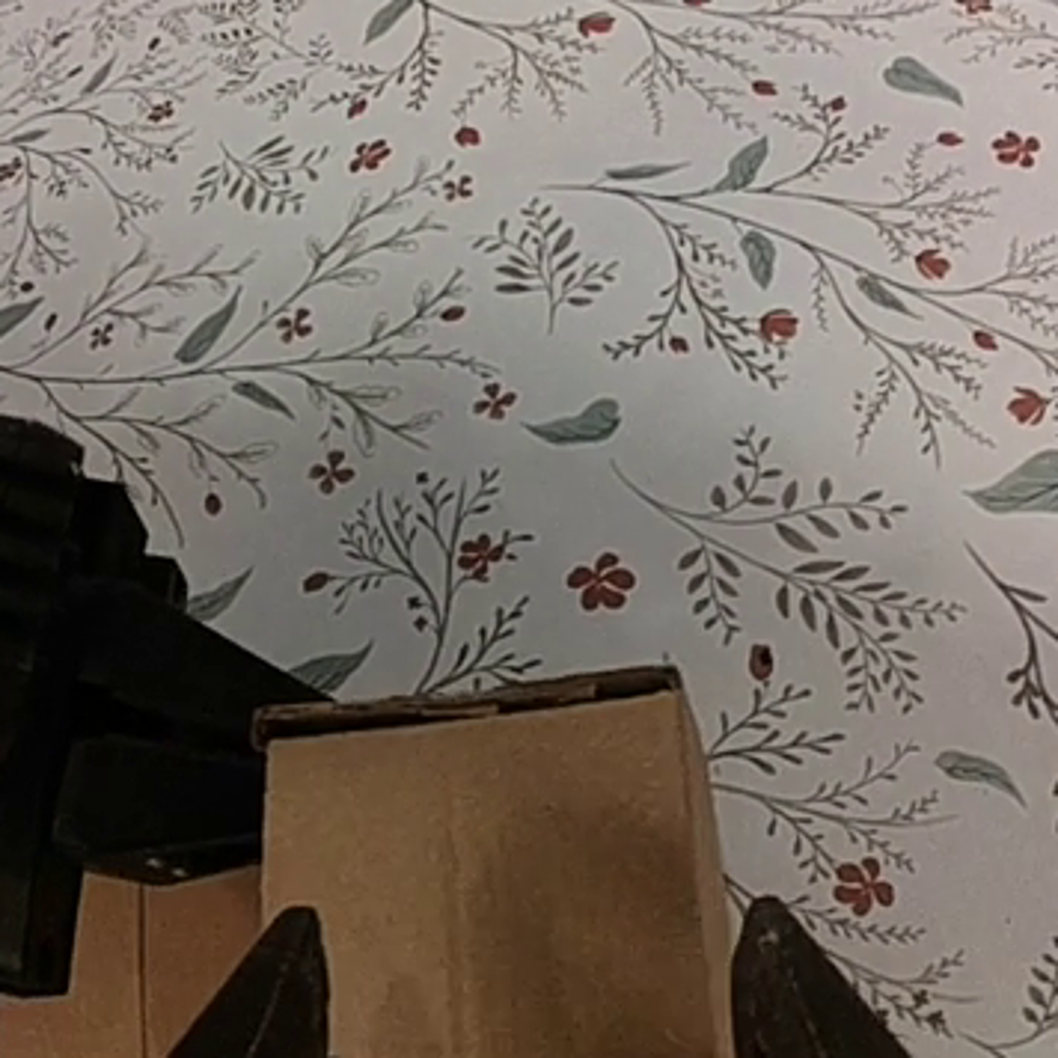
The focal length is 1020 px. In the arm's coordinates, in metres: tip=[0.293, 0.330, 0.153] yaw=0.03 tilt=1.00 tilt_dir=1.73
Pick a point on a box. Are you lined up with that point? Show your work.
Box: at (500, 857)
Going straight down, the gripper lands at: (567, 956)
Gap right in the picture ≈ -0.009 m
Gap up in the picture ≈ 0.013 m
Picture right, in the arm's axes = (cos(yaw), sin(yaw)) = (cos(0.03), sin(0.03)) = (1.000, 0.030)
Picture up, in the arm's axes = (-sin(yaw), cos(yaw)) = (-0.030, 1.000)
Move = gap right × picture right + gap up × picture up = -0.009 × (1.000, 0.030) + 0.013 × (-0.030, 1.000) = (-0.009, 0.013) m
New position = tip + move = (0.293, 0.330) + (-0.009, 0.013) = (0.284, 0.343) m
Distance to move = √((-0.009)² + 0.013²) = 0.016 m
Lined up (within 0.02 m)? 0.016 < 0.02, so yes
